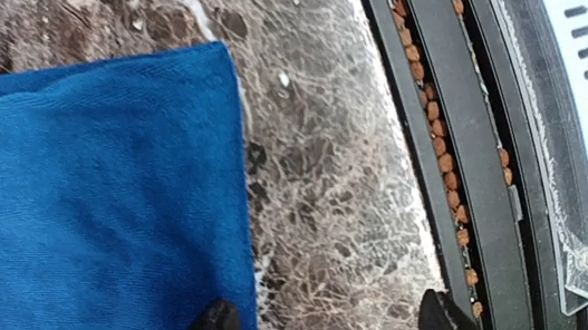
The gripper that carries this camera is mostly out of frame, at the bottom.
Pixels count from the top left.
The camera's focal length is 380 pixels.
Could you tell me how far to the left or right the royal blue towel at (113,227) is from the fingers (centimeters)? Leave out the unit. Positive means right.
-8.7
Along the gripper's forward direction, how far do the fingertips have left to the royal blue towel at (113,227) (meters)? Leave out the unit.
0.041
